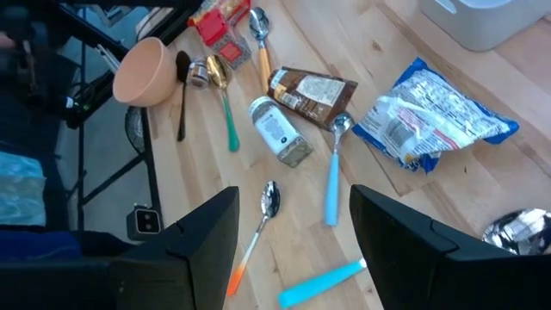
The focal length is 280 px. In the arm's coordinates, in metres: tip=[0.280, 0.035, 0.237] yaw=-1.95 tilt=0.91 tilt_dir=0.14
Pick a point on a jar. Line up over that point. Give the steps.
Jar: at (289, 146)
Going straight down, the gripper lands at: (407, 243)
Gap right in the image ≈ -0.114 m
Gap up in the image ≈ 0.122 m
Image right, in the arm's axes = (cos(yaw), sin(yaw)) = (cos(-1.95), sin(-1.95)) = (-0.370, -0.929)
Image up, in the arm's axes = (-sin(yaw), cos(yaw)) = (0.929, -0.370)
Move = gap right · image right + gap up · image up = -0.114 · (-0.370, -0.929) + 0.122 · (0.929, -0.370) = (0.156, 0.061) m
Goal = tip + move = (0.280, 0.035) + (0.156, 0.061) = (0.436, 0.096) m
Length of the move = √(0.156² + 0.061²) = 0.168 m
Lined up before moving (within 0.02 m)? 0.168 ≥ 0.02, so no
